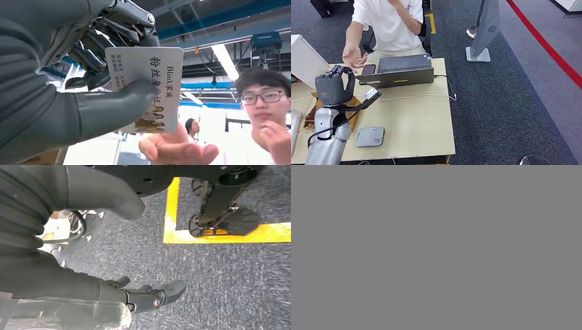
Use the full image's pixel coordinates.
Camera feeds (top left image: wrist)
How far away from the viewer does the spot at column 114, row 155 sit?
1: 9 cm
2: 18 cm
3: 60 cm
4: 33 cm
-> 3
How far away from the viewer does the spot at column 108, row 136 sit?
1: 22 cm
2: 55 cm
3: 35 cm
-> 2
How far away from the viewer does the spot at column 99, row 157 sit?
1: 55 cm
2: 13 cm
3: 7 cm
4: 27 cm
-> 1
Next, the distance between the spot at column 108, row 136 and the spot at column 114, row 155.
1: 11 cm
2: 6 cm
-> 1
